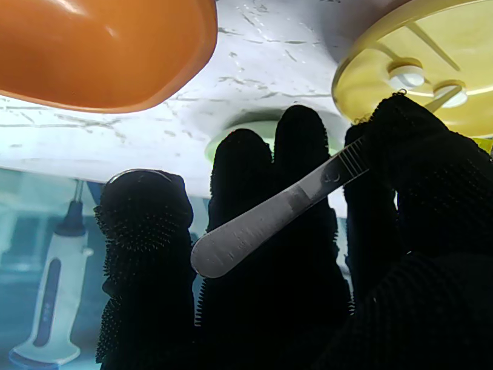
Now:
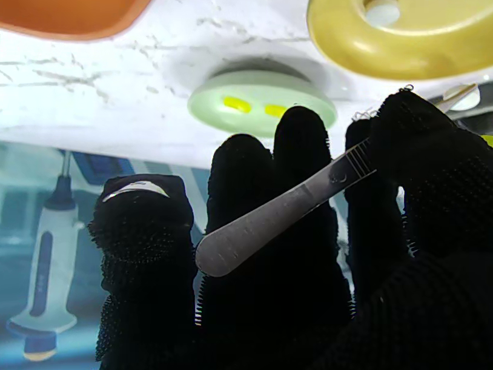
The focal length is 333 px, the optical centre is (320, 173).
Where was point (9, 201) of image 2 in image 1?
[20, 227]
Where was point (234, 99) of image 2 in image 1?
hidden
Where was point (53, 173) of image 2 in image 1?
[66, 199]
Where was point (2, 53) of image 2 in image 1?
hidden
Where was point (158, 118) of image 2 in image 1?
[173, 156]
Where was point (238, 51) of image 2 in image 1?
[257, 103]
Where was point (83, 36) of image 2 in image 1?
[111, 109]
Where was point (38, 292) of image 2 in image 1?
[42, 320]
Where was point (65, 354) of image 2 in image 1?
out of view
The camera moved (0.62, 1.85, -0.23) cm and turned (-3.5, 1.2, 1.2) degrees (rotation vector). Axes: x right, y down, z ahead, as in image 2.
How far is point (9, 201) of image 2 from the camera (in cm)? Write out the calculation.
Match in image 1: (20, 227)
Lens distortion: too large to triangulate
Estimated depth ≈ 49.2 cm
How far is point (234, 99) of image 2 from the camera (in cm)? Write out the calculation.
Match in image 1: hidden, so can't triangulate
Estimated depth ≈ 23.6 cm
